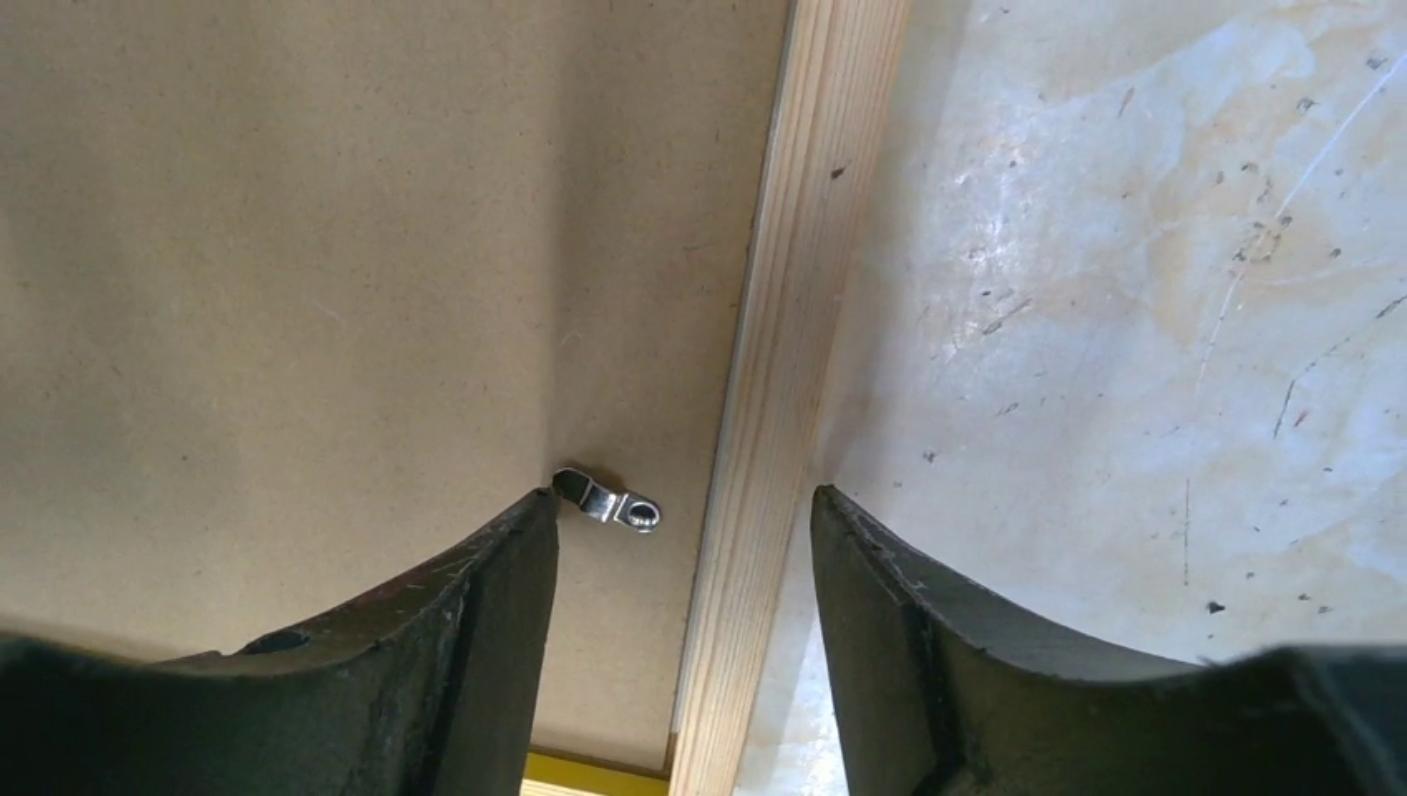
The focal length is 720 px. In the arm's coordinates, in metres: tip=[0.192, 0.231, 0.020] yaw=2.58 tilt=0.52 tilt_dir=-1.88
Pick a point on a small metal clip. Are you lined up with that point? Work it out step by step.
Small metal clip: at (609, 503)
Where the gripper would land: (686, 496)
Error right in the picture ≈ -0.016 m
Error up in the picture ≈ -0.002 m
Picture right, in the arm's axes = (cos(yaw), sin(yaw)) = (cos(2.58), sin(2.58)) = (-0.846, 0.533)
Picture up, in the arm's axes = (-sin(yaw), cos(yaw)) = (-0.533, -0.846)
Move = error right × picture right + error up × picture up = -0.016 × (-0.846, 0.533) + (-0.002) × (-0.533, -0.846) = (0.015, -0.007) m
New position = tip + move = (0.192, 0.231) + (0.015, -0.007) = (0.207, 0.224) m
Distance to move = √(0.015² + (-0.007)²) = 0.017 m
Lined up (within 0.02 m)? 0.017 < 0.02, so yes
